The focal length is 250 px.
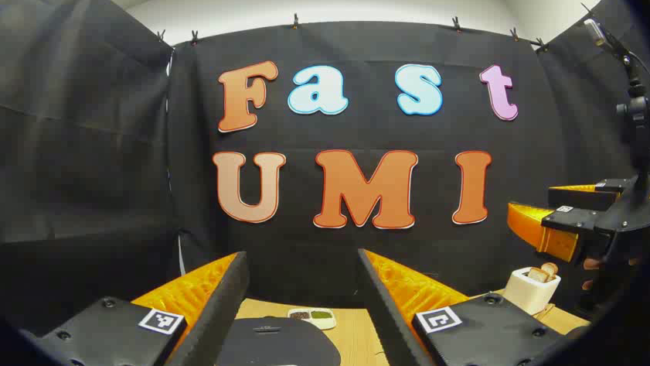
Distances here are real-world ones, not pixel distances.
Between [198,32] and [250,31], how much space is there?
0.382 metres

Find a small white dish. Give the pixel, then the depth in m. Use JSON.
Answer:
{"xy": [311, 316], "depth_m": 0.761}

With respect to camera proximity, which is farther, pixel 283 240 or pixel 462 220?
pixel 283 240

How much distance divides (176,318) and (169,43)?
1.551 metres

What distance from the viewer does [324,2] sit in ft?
3.945

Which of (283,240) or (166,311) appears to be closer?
(166,311)

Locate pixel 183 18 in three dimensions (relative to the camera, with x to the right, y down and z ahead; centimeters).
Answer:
(-112.6, -148.0, 132.8)

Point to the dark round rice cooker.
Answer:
(277,360)

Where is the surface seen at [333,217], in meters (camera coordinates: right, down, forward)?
(0.031, 0.137, 0.847)

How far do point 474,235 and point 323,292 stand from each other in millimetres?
579

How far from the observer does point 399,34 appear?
83.9cm

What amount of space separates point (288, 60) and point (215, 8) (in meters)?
1.228

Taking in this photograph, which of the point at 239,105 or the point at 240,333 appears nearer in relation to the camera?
the point at 240,333

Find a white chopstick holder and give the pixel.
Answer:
(532,290)

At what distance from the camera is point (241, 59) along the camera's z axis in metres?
0.967

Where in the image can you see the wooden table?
(355, 348)

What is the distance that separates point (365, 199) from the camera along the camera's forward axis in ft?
2.701

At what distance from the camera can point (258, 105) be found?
0.923 m

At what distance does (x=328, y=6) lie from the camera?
1188 mm

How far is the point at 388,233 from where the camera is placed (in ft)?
2.627

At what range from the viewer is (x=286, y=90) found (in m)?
0.912
